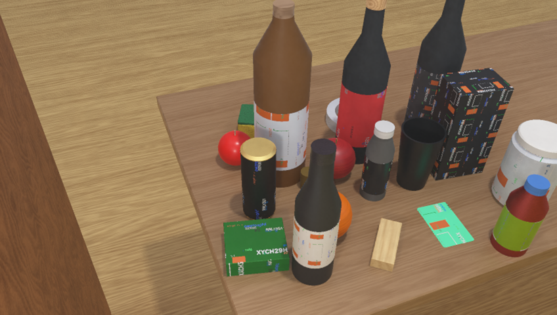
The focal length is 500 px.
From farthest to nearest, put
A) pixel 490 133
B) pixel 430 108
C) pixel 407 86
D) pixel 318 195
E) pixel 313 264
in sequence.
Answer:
pixel 407 86
pixel 430 108
pixel 490 133
pixel 313 264
pixel 318 195

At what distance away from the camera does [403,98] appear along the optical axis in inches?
42.05

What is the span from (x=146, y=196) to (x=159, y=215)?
113mm

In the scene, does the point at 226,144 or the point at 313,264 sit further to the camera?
the point at 226,144

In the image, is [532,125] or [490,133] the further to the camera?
[490,133]

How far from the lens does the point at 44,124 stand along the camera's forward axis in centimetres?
214.8

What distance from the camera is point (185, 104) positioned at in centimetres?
104.0

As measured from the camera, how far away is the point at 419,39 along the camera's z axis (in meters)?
2.789

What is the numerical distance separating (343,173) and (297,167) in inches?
3.10

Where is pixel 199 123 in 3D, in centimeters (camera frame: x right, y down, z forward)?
(-15.7, -6.7, 98.9)

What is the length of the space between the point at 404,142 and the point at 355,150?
108 millimetres

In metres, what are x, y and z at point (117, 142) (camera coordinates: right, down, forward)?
(-0.667, -0.064, 2.064)

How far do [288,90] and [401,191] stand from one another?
0.917ft

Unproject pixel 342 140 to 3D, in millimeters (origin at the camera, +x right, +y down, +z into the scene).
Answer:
(110, -29, 851)

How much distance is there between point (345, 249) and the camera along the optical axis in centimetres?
75.4

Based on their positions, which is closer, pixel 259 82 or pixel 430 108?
pixel 259 82

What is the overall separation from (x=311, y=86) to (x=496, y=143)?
1.294 feet

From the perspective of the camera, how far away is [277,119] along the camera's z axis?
29.91 inches

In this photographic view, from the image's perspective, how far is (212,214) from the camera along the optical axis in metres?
0.804

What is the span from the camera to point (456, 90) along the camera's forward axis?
2.514 feet

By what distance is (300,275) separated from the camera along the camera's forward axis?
2.295ft

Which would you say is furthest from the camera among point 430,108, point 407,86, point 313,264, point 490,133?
point 407,86

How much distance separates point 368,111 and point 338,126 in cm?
7.2
